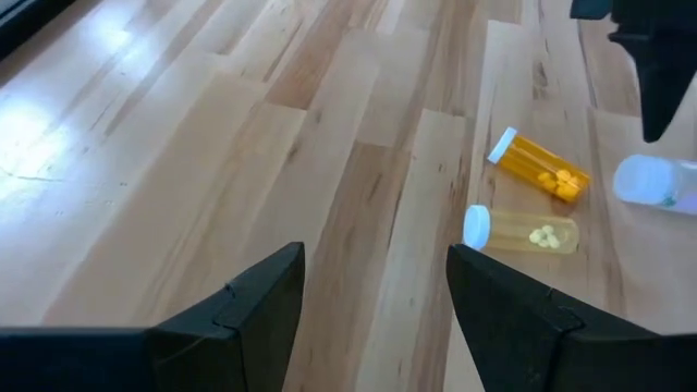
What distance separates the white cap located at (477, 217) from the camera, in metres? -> 0.210
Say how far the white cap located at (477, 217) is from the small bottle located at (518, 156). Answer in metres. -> 0.064
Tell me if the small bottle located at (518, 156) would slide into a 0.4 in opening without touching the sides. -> Nope.
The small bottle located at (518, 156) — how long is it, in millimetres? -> 63
